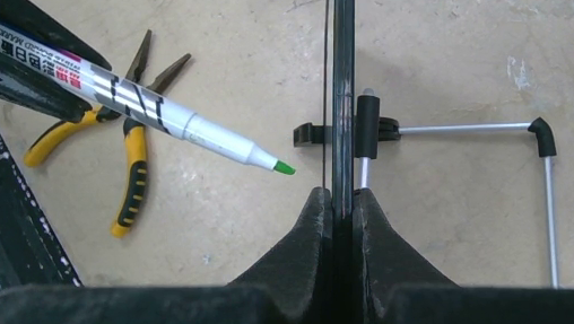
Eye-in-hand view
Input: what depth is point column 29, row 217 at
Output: Approx. 43.1 cm.
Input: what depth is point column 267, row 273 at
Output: Approx. 8.5 cm.
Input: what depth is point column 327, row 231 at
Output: Approx. 10.8 cm.
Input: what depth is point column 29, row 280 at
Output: Approx. 42.0 cm.
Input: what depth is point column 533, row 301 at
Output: Approx. 3.2 cm.
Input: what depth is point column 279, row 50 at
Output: Approx. 37.5 cm.
